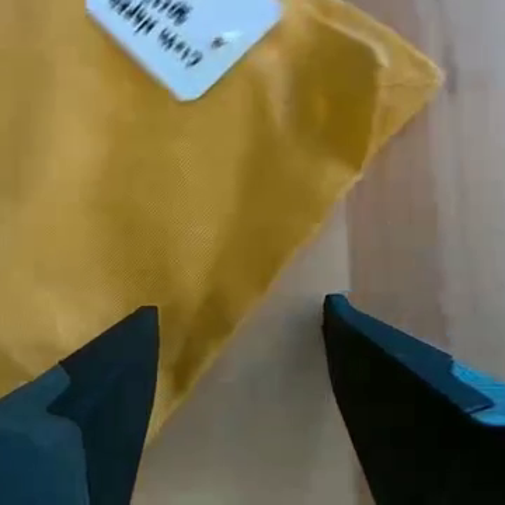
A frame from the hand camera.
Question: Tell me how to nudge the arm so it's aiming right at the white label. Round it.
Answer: You point straight at the white label after moving 1 centimeter to the left and 7 centimeters up.

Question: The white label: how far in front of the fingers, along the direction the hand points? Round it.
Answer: The approach depth from the fingertips to the white label is about 4 centimeters.

